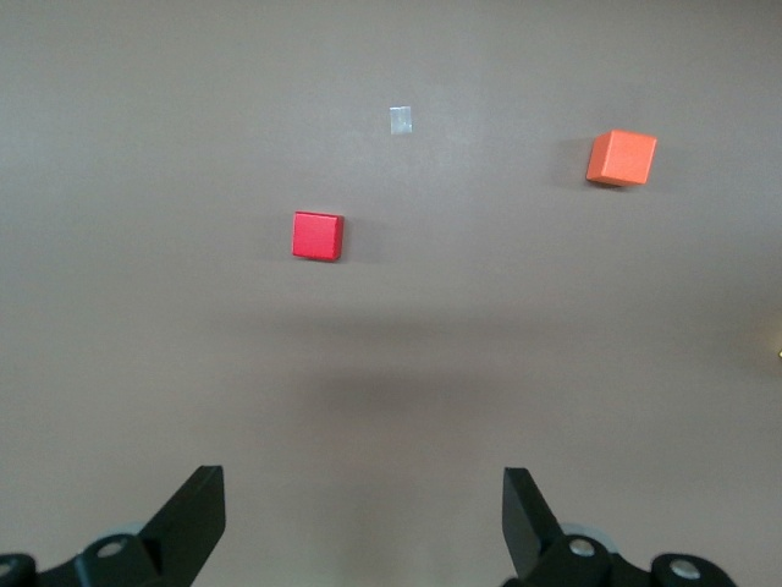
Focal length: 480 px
Is the breadth of the red block @ column 319, row 236 smaller than 9cm? Yes or no?
Yes
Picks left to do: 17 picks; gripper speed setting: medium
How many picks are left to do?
There are 17 picks left to do.
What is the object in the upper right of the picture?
It is an orange cube.
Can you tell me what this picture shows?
Two black gripper fingers reach in over a plain grey surface with a red block, an orange block and a small pale, shiny patch on it.
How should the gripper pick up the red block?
Grip it by two opposite sides.
